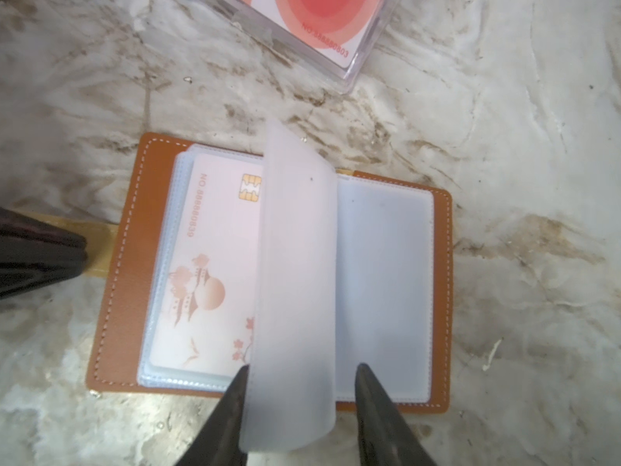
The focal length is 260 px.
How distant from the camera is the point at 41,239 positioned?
0.09m

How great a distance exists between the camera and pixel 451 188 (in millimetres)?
147

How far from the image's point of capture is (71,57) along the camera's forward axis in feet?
0.40

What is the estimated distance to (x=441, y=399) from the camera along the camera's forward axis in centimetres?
12.5

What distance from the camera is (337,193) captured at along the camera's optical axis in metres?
0.13

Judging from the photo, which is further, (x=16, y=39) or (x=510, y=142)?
(x=510, y=142)

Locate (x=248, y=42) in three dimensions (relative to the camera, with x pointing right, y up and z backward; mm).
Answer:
(-33, 96, -139)

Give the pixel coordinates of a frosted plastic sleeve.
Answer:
(292, 262)

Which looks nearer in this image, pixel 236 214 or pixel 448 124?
pixel 236 214

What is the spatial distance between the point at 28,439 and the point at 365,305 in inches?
5.60

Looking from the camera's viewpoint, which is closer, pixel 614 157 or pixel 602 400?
pixel 602 400

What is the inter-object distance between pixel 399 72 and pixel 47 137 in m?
0.18

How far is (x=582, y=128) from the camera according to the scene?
170mm

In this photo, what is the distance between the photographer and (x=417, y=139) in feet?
0.49

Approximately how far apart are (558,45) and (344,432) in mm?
258

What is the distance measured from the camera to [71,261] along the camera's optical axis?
3.82 inches

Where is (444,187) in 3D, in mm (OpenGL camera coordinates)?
(74, 24, -147)

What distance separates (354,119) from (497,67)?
10.4 cm
